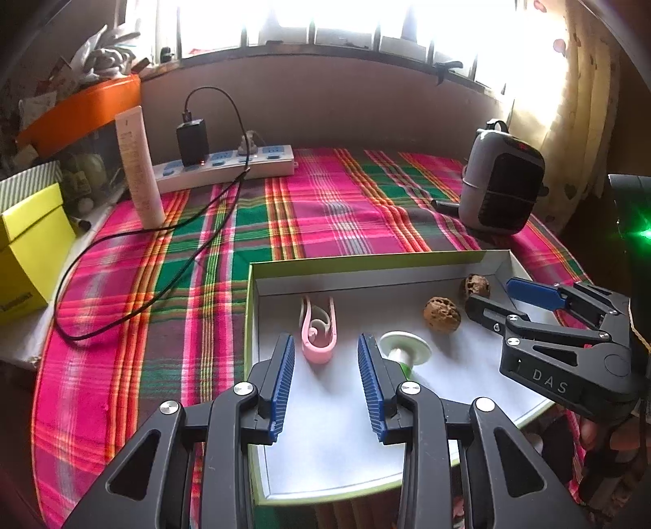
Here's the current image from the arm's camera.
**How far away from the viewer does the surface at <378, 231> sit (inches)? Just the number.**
10.2

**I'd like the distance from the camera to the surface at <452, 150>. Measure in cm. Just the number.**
53.6

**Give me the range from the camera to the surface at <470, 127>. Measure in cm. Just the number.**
49.7

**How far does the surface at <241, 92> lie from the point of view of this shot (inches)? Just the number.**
15.0

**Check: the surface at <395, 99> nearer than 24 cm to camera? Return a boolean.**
False

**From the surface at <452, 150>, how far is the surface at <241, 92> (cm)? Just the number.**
52.4

